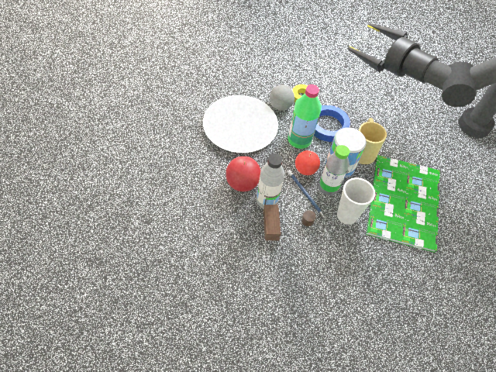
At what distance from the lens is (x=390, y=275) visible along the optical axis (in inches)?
39.72

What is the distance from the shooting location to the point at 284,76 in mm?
1328

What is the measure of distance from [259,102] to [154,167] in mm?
334

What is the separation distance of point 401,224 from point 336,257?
0.18 meters

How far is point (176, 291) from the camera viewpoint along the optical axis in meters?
0.96

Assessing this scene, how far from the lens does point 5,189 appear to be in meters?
1.06

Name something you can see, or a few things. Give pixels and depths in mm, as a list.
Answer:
- ball (281,97): 1202 mm
- bottle (304,118): 1092 mm

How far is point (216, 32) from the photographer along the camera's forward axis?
1412mm

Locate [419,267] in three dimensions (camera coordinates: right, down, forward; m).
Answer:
(0.379, 0.180, 1.024)

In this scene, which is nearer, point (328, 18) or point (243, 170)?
point (243, 170)

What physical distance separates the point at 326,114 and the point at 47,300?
81.1 centimetres

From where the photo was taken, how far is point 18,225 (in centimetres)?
101.3

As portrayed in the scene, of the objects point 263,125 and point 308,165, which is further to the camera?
point 263,125

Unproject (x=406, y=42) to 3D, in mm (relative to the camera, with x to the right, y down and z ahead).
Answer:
(355, -322, 1041)

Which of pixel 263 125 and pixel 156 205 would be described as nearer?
pixel 156 205

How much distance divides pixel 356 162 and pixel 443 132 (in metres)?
0.32

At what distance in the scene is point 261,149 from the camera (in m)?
1.18

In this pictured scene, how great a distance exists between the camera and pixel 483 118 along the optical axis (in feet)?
3.96
